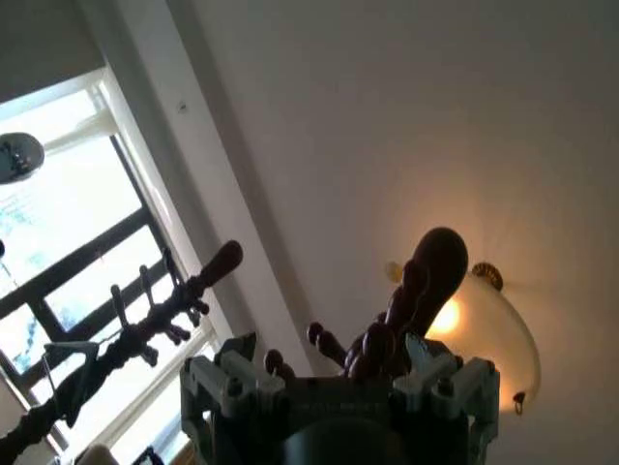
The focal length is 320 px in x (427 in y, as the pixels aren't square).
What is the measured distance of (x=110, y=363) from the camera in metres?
1.01

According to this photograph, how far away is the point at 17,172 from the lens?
1362 millimetres

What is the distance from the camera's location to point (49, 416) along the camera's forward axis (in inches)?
36.03
